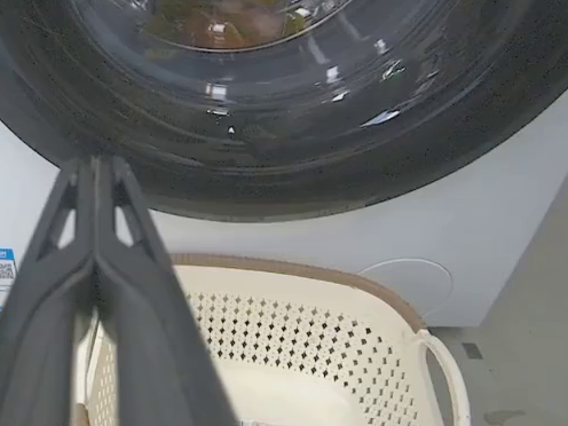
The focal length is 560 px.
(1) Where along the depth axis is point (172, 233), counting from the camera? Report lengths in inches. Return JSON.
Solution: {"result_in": 22.7}
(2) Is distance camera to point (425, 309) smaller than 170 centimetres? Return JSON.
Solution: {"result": true}
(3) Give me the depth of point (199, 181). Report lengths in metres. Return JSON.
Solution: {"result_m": 0.488}
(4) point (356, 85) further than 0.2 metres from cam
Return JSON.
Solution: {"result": true}
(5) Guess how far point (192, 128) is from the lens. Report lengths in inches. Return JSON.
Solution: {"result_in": 18.7}
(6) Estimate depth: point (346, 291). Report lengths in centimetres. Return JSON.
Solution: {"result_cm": 61.4}
